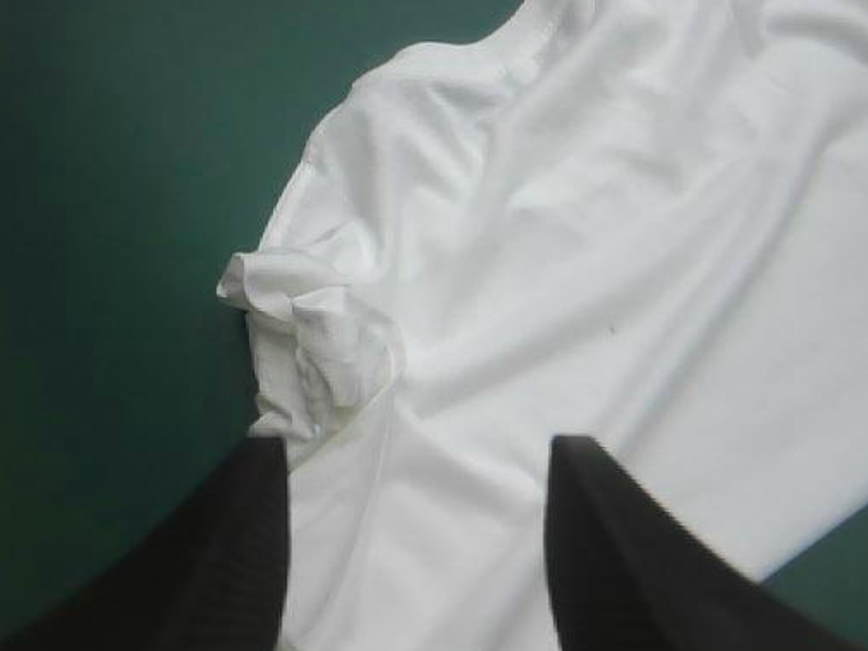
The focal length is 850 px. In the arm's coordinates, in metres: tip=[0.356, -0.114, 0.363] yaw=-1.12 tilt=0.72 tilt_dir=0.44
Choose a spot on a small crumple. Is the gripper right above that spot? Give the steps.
Small crumple: pixel (311, 340)
Where the gripper would land: (421, 557)
Offset right in the image ≈ -0.043 m
Offset up in the image ≈ 0.084 m
Image right, in the arm's axes = (cos(yaw), sin(yaw)) = (cos(-1.12), sin(-1.12)) = (0.436, -0.900)
Image up, in the arm's axes = (-sin(yaw), cos(yaw)) = (0.900, 0.436)
Move = offset right × image right + offset up × image up = -0.043 × (0.436, -0.900) + 0.084 × (0.900, 0.436) = (0.057, 0.075) m
Target = tip + move = (0.356, -0.114) + (0.057, 0.075) = (0.413, -0.039) m
Length of the move = √(0.057² + 0.075²) = 0.094 m
Lined up (within 0.02 m)? 0.094 ≥ 0.02, so no
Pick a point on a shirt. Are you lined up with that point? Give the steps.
Shirt: pixel (629, 246)
Where the gripper would land: (421, 557)
Offset right in the image ≈ 0.111 m
Offset up in the image ≈ 0.149 m
Image right, in the arm's axes = (cos(yaw), sin(yaw)) = (cos(-1.12), sin(-1.12)) = (0.436, -0.900)
Image up, in the arm's axes = (-sin(yaw), cos(yaw)) = (0.900, 0.436)
Move = offset right × image right + offset up × image up = 0.111 × (0.436, -0.900) + 0.149 × (0.900, 0.436) = (0.182, -0.035) m
Target = tip + move = (0.356, -0.114) + (0.182, -0.035) = (0.538, -0.149) m
Length of the move = √(0.182² + (-0.035)²) = 0.185 m
Lined up (within 0.02 m)? 0.185 ≥ 0.02, so no
